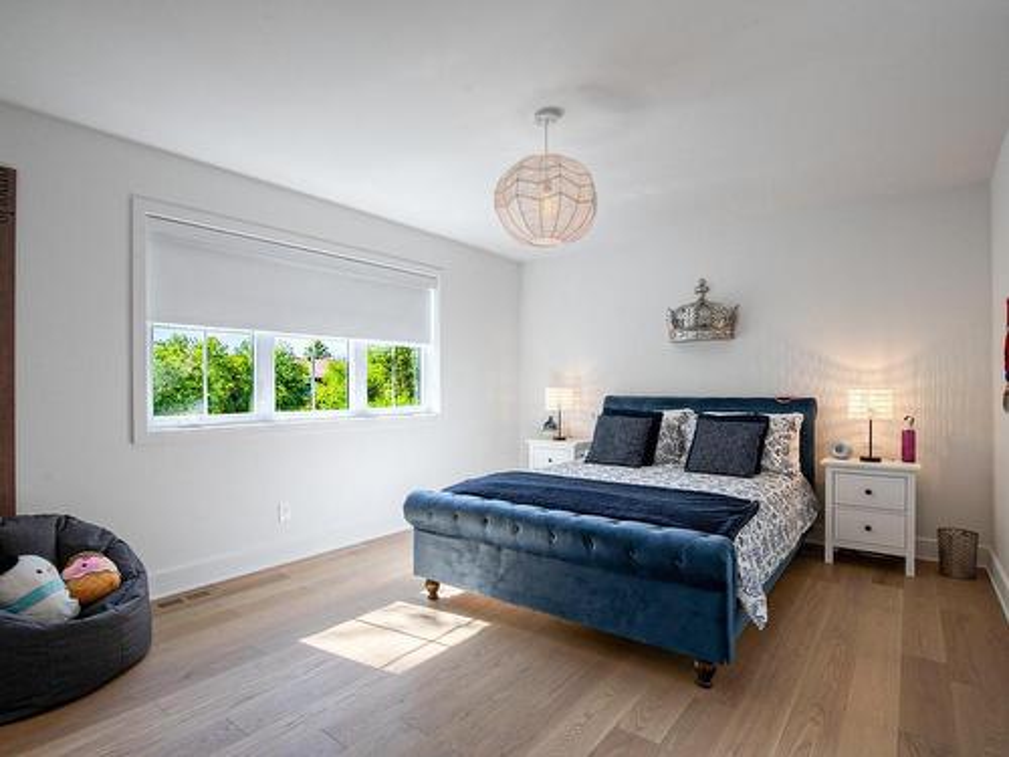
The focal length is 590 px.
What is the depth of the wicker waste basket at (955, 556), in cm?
349.0
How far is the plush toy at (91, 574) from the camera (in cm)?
250.6
